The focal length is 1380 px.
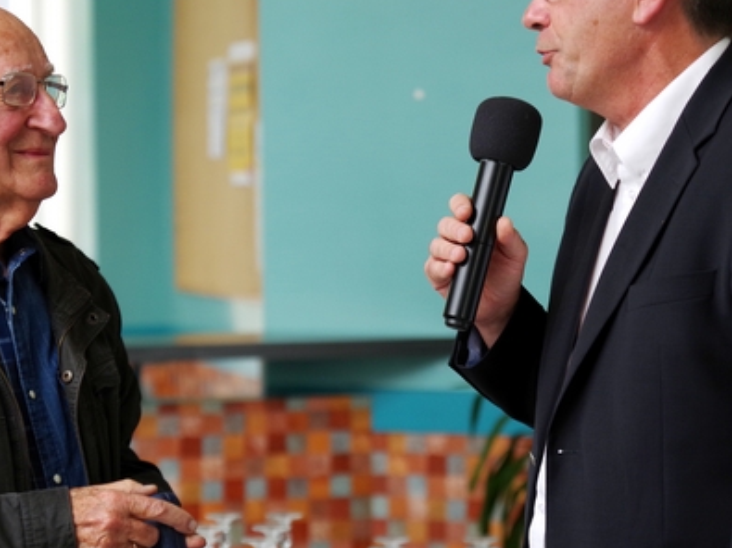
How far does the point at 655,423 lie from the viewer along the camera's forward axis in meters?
1.47

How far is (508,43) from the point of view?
3.93 metres

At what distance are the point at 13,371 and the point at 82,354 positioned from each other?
0.34 ft

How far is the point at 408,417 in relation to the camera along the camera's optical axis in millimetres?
3992

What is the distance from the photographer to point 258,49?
176 inches

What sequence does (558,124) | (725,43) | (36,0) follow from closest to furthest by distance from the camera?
(725,43)
(558,124)
(36,0)

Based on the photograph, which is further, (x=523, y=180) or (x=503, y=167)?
(x=523, y=180)

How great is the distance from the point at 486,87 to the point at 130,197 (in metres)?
2.20

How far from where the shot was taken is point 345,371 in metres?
4.06

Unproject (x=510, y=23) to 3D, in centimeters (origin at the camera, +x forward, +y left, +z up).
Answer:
(392, -41, 72)

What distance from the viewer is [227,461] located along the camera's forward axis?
3.92 metres

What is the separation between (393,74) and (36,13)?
373cm

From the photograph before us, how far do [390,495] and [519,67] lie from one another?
1290mm

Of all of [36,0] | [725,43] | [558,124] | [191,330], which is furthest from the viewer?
[36,0]

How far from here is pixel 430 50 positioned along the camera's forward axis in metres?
3.98

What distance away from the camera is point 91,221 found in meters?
5.72

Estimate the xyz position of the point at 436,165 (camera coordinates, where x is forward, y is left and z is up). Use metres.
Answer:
(4.00, -0.20, 0.32)

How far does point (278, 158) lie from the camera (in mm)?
4101

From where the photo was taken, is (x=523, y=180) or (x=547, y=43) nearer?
(x=547, y=43)

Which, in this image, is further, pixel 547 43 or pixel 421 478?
pixel 421 478

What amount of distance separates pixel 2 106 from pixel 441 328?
2526 millimetres

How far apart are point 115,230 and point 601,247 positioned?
167 inches

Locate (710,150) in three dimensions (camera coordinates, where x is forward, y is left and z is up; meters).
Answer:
(1.49, -0.37, 0.13)
